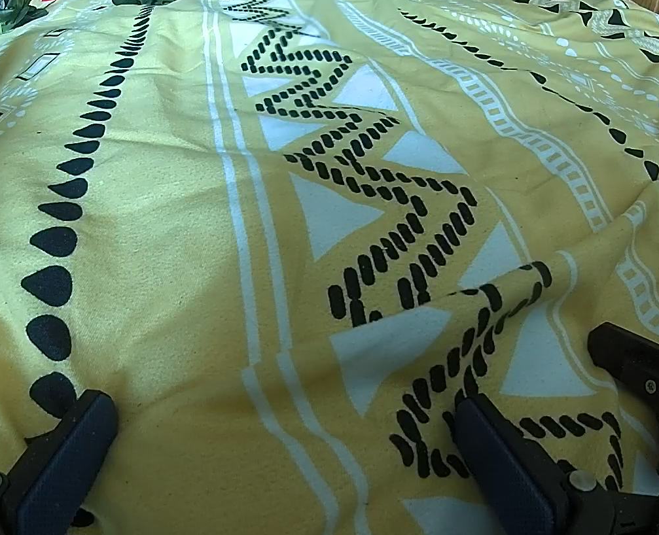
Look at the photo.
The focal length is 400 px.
Prompt: Less than 50cm between the lens and the point at x=237, y=110?
A) No
B) Yes
Response: B

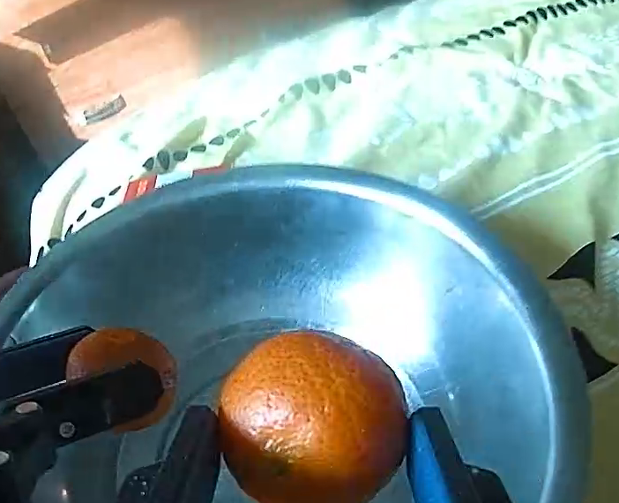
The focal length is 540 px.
Prompt: Less than 13cm between the lens and the point at x=333, y=191?
A) No
B) Yes
Response: A

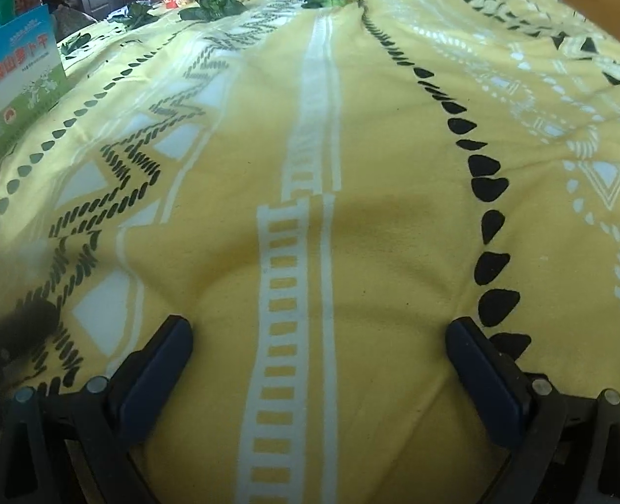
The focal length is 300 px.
Prompt: Less than 6cm between the lens and the point at x=469, y=113?
A) No
B) Yes
Response: A

